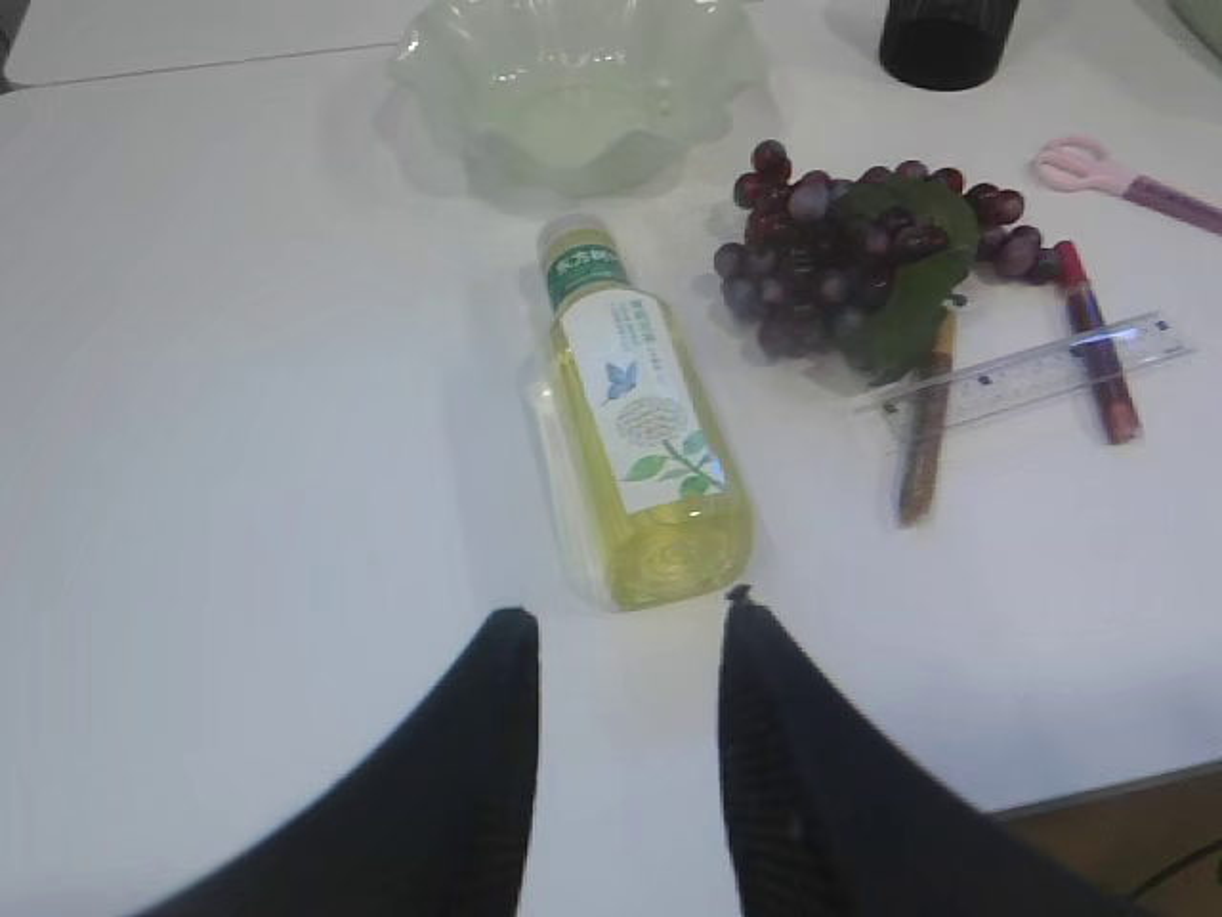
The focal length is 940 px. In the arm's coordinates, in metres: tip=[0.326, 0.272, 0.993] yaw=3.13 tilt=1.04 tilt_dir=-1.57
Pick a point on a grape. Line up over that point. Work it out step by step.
Grape: at (732, 256)
Spot straight below the gripper: below the picture
Error right in the picture ≈ 0.053 m
Error up in the picture ≈ 0.315 m
Picture right, in the arm's axes = (cos(yaw), sin(yaw)) = (cos(3.13), sin(3.13)) = (-1.000, 0.012)
Picture up, in the arm's axes = (-sin(yaw), cos(yaw)) = (-0.012, -1.000)
Move = error right · picture right + error up · picture up = 0.053 · (-1.000, 0.012) + 0.315 · (-0.012, -1.000) = (-0.057, -0.314) m
New position = tip + move = (0.326, 0.272) + (-0.057, -0.314) = (0.269, -0.042) m
Length of the move = √((-0.057)² + (-0.314)²) = 0.319 m
Lined up before moving (within 0.02 m)? 0.319 ≥ 0.02, so no
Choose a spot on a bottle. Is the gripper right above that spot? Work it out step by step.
Bottle: at (659, 476)
Spot straight below the gripper: below the picture
Error right in the picture ≈ 0.013 m
Error up in the picture ≈ 0.158 m
Picture right, in the arm's axes = (cos(yaw), sin(yaw)) = (cos(3.13), sin(3.13)) = (-1.000, 0.012)
Picture up, in the arm's axes = (-sin(yaw), cos(yaw)) = (-0.012, -1.000)
Move = error right · picture right + error up · picture up = 0.013 · (-1.000, 0.012) + 0.158 · (-0.012, -1.000) = (-0.015, -0.158) m
New position = tip + move = (0.326, 0.272) + (-0.015, -0.158) = (0.311, 0.114) m
Length of the move = √((-0.015)² + (-0.158)²) = 0.159 m
Lined up (within 0.02 m)? 0.159 ≥ 0.02, so no
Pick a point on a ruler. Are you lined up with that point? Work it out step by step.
Ruler: at (1051, 371)
Spot straight below the gripper: below the picture
Error right in the picture ≈ 0.209 m
Error up in the picture ≈ 0.264 m
Picture right, in the arm's axes = (cos(yaw), sin(yaw)) = (cos(3.13), sin(3.13)) = (-1.000, 0.012)
Picture up, in the arm's axes = (-sin(yaw), cos(yaw)) = (-0.012, -1.000)
Move = error right · picture right + error up · picture up = 0.209 · (-1.000, 0.012) + 0.264 · (-0.012, -1.000) = (-0.212, -0.261) m
New position = tip + move = (0.326, 0.272) + (-0.212, -0.261) = (0.114, 0.011) m
Length of the move = √((-0.212)² + (-0.261)²) = 0.336 m
Lined up (within 0.02 m)? 0.336 ≥ 0.02, so no
